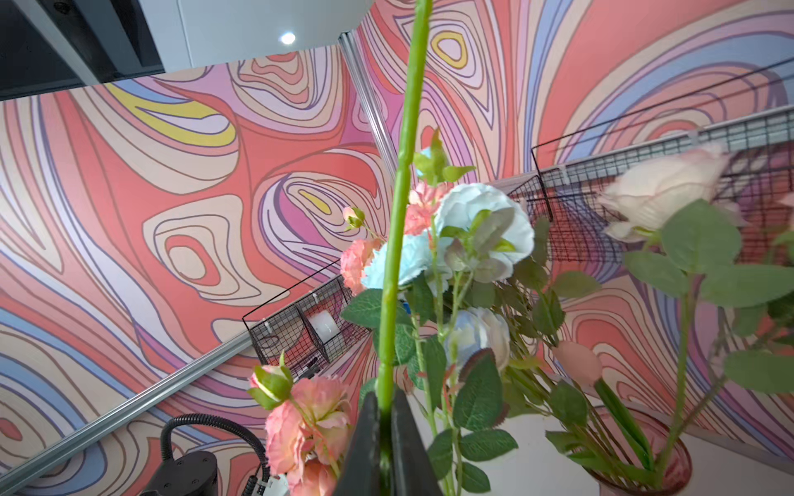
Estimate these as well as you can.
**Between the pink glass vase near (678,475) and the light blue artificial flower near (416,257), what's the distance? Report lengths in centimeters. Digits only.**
32.2

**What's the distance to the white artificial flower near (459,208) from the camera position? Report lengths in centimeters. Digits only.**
21.1

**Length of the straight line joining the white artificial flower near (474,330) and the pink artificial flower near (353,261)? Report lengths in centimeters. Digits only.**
17.6

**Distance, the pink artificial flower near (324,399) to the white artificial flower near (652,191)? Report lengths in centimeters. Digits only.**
30.7

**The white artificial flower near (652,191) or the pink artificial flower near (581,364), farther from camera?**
pink artificial flower

